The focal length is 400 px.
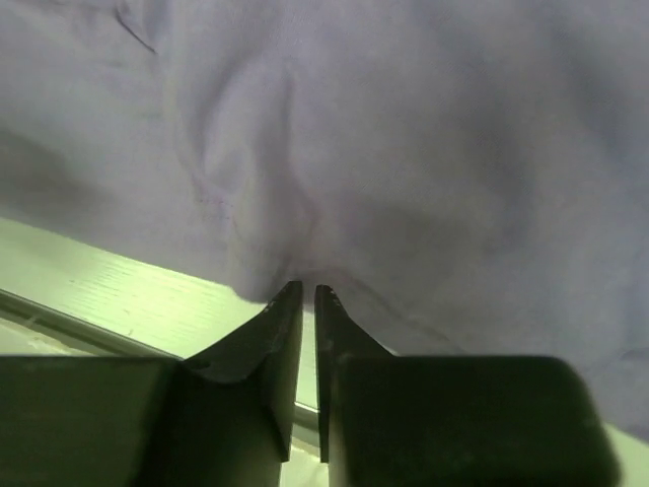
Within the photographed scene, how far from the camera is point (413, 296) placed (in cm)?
15.8

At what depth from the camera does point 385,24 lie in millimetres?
109

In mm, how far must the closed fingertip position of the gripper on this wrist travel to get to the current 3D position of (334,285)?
21

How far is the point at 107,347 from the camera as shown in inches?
10.54

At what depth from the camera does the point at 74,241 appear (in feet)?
0.706

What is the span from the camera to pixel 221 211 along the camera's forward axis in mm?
166

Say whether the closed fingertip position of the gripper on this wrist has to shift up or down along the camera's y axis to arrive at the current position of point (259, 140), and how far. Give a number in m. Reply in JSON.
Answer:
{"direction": "up", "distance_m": 0.054}

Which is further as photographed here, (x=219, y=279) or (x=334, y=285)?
(x=219, y=279)

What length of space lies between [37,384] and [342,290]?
0.455 ft

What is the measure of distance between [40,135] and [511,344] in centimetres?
22.2

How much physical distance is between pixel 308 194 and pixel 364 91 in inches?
1.66

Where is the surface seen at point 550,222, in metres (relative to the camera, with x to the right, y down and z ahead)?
(0.072, -0.009, 0.127)

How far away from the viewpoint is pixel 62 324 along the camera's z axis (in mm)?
273

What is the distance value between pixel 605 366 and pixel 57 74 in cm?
23.9

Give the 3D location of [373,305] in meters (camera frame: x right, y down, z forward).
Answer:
(0.020, 0.024, 0.167)

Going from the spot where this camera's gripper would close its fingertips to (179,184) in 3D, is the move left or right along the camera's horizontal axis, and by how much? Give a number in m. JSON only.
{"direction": "left", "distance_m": 0.054}

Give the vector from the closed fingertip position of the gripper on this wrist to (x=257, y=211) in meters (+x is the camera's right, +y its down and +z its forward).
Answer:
(-0.019, -0.031, 0.002)

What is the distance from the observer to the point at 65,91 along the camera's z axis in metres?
0.158

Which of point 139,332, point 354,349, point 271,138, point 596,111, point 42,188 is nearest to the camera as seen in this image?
point 354,349

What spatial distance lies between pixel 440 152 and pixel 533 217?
0.122ft

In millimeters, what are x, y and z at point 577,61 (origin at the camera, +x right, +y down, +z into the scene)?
(65, -48, 101)

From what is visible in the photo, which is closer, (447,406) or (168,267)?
(447,406)

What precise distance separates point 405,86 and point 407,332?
0.100 metres

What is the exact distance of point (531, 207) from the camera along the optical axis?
126 mm

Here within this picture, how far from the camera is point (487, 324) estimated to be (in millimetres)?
154

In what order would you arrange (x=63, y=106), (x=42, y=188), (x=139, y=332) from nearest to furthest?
(x=63, y=106)
(x=42, y=188)
(x=139, y=332)

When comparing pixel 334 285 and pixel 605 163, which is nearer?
pixel 605 163
